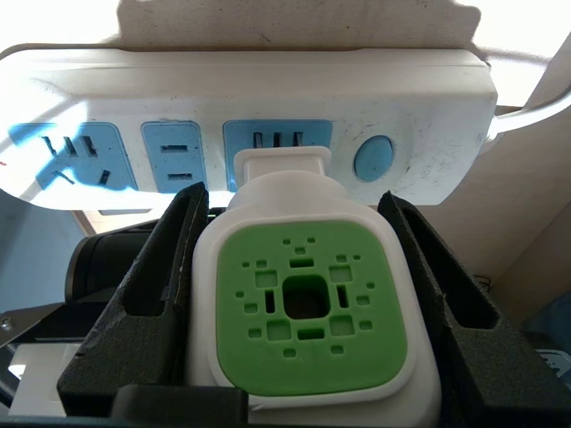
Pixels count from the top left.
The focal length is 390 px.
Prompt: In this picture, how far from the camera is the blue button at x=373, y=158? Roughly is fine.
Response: 7 in.

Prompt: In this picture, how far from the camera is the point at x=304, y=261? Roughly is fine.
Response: 3 in.

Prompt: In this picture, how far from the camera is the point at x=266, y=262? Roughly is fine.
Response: 3 in.

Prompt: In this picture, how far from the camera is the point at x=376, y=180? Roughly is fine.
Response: 7 in.

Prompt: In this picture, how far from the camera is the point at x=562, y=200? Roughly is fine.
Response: 54 in.

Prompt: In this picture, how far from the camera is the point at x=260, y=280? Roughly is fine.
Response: 3 in.

